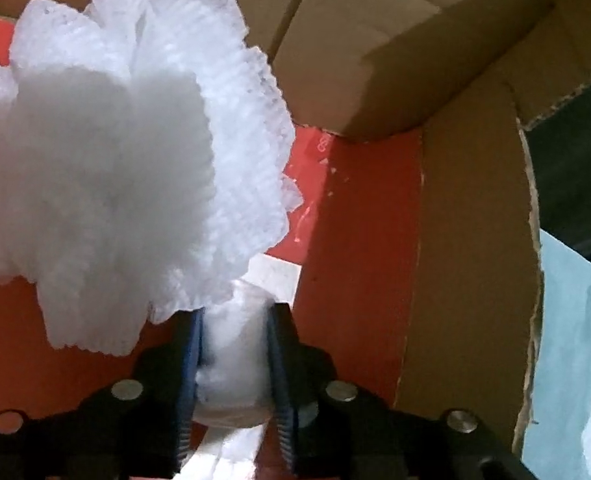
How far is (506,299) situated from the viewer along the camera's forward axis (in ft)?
0.294

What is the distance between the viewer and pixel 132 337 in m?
0.087

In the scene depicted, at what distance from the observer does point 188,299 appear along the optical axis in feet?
0.301

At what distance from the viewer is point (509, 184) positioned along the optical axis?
100mm

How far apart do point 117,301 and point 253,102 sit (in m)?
0.055

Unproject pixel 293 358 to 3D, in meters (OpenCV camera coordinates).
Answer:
(0.000, 0.029, 0.094)

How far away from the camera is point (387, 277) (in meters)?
0.138

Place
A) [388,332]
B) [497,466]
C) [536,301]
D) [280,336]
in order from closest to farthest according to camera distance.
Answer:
[497,466]
[536,301]
[280,336]
[388,332]

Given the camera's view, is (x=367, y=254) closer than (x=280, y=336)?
No

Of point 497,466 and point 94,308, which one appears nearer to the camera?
point 497,466

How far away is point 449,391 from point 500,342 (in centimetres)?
2.0

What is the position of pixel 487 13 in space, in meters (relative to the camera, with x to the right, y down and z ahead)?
(0.062, -0.067, 0.098)

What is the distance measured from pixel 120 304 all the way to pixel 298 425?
0.047 m

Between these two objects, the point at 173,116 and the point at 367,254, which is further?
the point at 367,254

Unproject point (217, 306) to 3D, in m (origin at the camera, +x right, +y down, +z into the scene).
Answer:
(-0.022, 0.019, 0.112)

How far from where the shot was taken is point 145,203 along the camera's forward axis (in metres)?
0.077

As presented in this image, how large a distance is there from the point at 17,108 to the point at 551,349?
270mm

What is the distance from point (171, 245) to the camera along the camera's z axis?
3.20 inches

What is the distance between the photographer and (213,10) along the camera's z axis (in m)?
0.079

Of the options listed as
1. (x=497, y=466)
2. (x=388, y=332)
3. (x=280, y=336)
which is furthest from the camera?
(x=388, y=332)

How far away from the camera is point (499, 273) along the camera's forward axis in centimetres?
9.5

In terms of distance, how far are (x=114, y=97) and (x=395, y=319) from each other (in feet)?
0.349

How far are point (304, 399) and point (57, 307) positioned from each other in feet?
0.193
